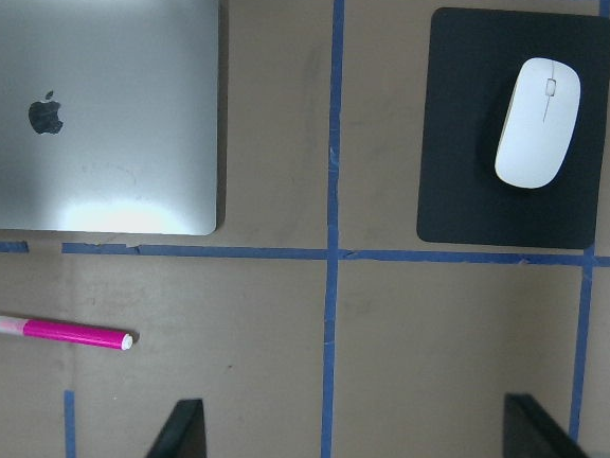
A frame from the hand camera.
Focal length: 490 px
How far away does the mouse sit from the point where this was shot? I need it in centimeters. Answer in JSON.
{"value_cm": 42.1}
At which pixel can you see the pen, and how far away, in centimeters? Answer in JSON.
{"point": [59, 331], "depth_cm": 45.8}
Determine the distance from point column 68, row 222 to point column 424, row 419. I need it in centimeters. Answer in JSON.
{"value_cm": 38.0}
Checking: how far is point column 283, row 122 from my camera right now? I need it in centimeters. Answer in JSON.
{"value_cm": 44.6}
